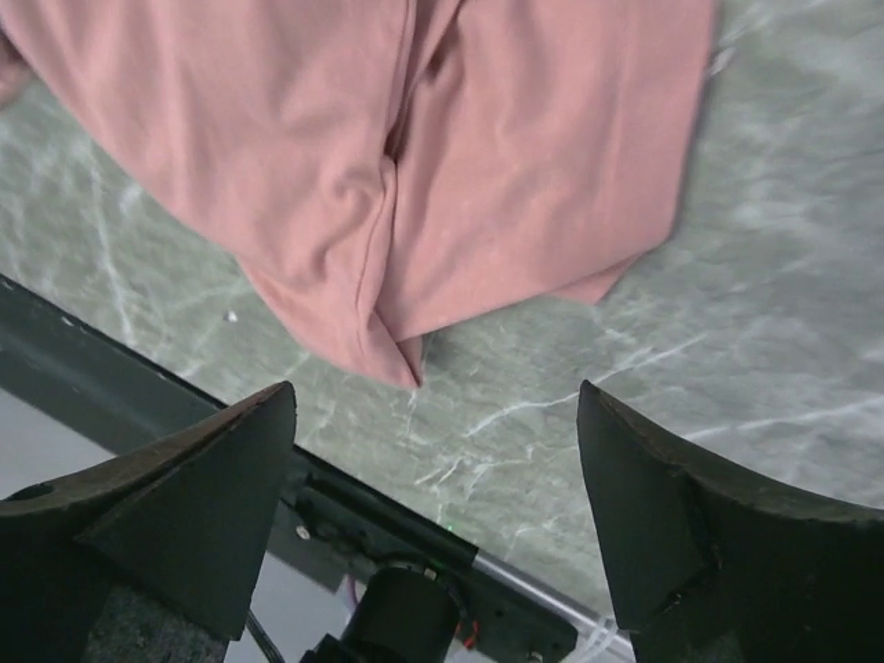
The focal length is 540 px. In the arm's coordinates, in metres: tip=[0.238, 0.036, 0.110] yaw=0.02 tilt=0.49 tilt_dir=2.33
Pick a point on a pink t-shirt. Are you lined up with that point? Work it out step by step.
Pink t-shirt: at (456, 154)
Going straight down, the gripper lands at: (514, 275)
Offset right in the image ≈ -0.025 m
Offset up in the image ≈ 0.046 m
Image right, in the arm's axes = (cos(yaw), sin(yaw)) = (cos(0.02), sin(0.02)) = (1.000, 0.020)
Image up, in the arm's axes = (-sin(yaw), cos(yaw)) = (-0.020, 1.000)
Move = offset right × image right + offset up × image up = -0.025 × (1.000, 0.020) + 0.046 × (-0.020, 1.000) = (-0.026, 0.045) m
New position = tip + move = (0.238, 0.036) + (-0.026, 0.045) = (0.212, 0.081) m
Distance to move = √((-0.026)² + 0.045²) = 0.052 m
Lined up (within 0.02 m)? 0.052 ≥ 0.02, so no
